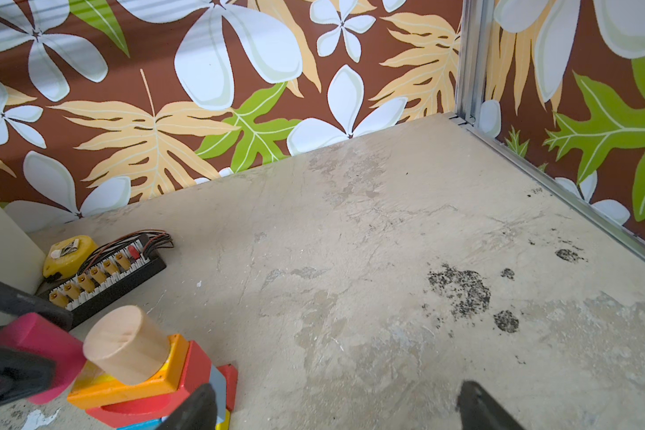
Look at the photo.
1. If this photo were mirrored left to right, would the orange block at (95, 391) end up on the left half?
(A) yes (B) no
B
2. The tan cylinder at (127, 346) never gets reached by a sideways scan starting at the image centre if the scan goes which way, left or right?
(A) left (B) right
B
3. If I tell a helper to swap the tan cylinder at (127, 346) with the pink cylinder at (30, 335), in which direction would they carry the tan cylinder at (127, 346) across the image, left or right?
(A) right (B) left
B
